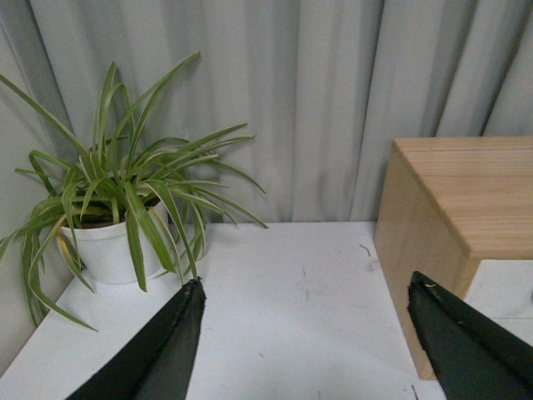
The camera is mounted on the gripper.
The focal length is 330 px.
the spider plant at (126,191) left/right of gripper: left
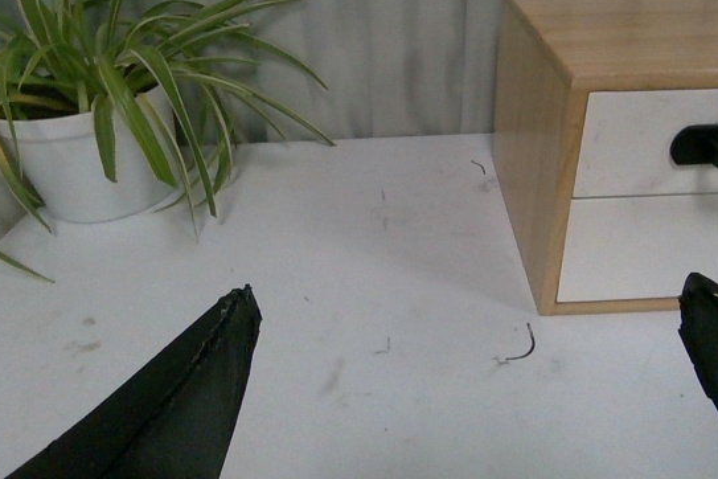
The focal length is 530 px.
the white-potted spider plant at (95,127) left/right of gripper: left
